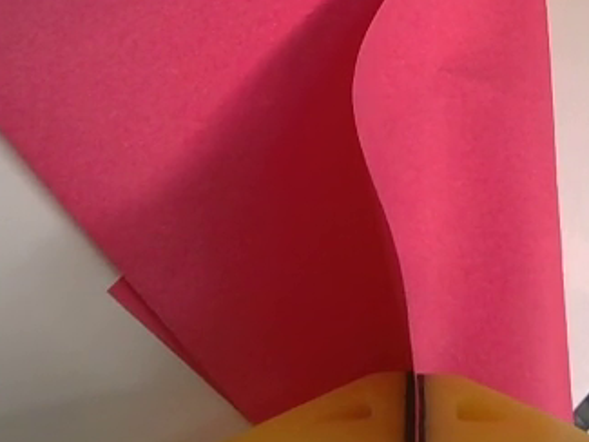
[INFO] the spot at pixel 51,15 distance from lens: 9.3 cm
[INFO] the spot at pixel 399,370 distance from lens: 9.8 cm
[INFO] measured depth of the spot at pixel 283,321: 9.6 cm
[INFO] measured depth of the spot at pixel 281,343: 9.5 cm
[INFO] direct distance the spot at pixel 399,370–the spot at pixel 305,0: 5.4 cm
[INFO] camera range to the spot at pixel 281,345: 9.5 cm
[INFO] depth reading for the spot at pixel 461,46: 10.6 cm
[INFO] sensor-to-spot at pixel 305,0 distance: 10.2 cm
